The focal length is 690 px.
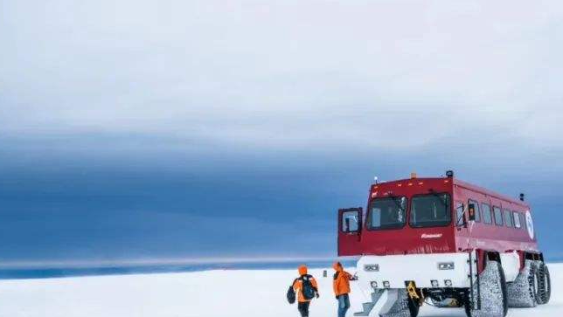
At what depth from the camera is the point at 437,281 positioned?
50.8 ft

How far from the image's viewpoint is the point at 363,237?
54.3 feet

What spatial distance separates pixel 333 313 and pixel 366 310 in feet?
13.4

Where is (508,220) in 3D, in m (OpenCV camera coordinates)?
(7.04, 1.92, 20.99)

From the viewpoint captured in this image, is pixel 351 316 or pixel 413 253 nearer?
pixel 413 253

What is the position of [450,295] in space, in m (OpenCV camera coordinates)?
(4.30, 3.49, 17.18)

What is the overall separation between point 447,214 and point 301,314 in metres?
5.07

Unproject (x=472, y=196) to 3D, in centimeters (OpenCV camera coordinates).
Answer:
(487, 98, 1731)

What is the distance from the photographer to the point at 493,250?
17.6 m

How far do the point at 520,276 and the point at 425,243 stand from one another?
7044mm

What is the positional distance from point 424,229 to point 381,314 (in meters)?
3.36

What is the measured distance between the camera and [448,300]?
65.2 ft

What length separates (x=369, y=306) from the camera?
16722 mm

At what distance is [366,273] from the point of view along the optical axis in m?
16.3

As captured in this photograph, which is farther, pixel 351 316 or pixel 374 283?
pixel 351 316

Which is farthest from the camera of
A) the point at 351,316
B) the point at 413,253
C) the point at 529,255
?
the point at 529,255

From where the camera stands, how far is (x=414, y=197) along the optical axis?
16361 mm

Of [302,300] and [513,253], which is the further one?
[513,253]

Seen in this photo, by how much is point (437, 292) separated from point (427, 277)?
6.18ft

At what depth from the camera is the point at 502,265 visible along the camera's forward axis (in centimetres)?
1821

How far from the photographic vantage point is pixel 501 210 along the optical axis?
20.4 m

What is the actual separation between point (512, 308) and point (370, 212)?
7887 mm

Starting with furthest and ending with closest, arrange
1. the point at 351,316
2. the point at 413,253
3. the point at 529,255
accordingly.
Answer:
1. the point at 529,255
2. the point at 351,316
3. the point at 413,253
